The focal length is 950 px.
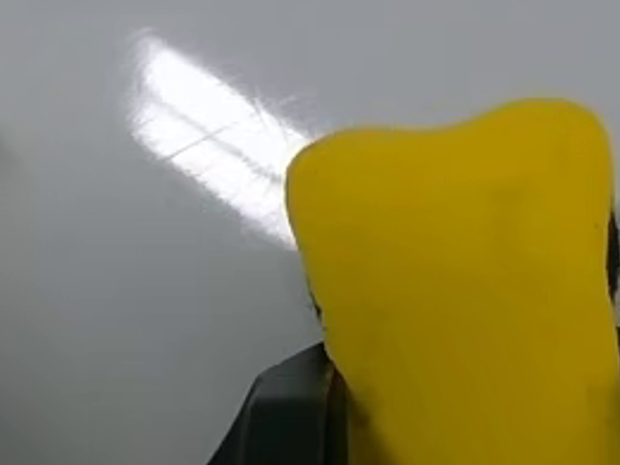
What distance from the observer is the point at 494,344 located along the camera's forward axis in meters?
0.088

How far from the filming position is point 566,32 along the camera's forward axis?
0.431ft

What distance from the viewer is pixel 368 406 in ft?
0.292

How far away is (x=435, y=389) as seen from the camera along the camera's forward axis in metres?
0.088

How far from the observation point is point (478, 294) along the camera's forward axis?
0.091m

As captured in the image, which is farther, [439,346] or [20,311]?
[20,311]

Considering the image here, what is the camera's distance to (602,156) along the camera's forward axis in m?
0.097

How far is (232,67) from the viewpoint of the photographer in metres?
0.140

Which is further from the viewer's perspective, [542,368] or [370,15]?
[370,15]

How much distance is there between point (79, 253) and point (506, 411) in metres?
0.070

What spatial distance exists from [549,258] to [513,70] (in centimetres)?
4.7

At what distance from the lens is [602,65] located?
128 mm

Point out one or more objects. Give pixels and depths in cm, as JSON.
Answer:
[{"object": "eraser", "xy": [485, 456], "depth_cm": 8.4}]

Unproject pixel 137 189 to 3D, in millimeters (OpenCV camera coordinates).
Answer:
(-24, -6, 135)

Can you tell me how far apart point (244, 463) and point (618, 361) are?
37 mm

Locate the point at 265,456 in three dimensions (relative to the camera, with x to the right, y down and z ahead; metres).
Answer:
(-0.003, 0.018, 0.074)
